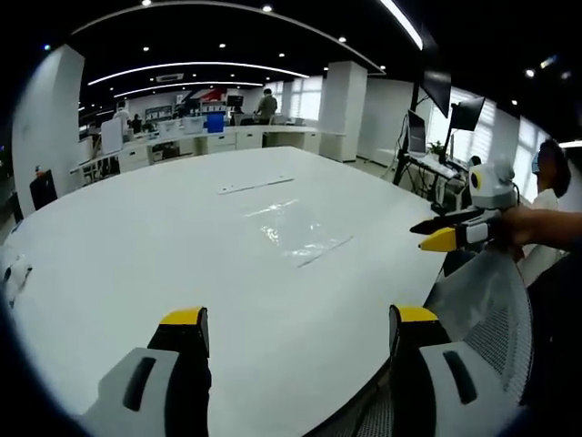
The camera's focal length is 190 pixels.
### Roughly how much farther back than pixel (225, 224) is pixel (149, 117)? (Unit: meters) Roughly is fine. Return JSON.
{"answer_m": 3.4}

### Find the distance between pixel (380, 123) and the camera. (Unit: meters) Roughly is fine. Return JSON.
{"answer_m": 4.1}

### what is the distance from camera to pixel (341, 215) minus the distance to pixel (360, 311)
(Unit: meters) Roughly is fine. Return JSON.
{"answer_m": 0.3}

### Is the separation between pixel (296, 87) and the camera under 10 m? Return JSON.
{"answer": true}

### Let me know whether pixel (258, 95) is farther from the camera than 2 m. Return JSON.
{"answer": true}

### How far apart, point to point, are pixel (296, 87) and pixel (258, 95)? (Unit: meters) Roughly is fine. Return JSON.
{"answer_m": 1.3}

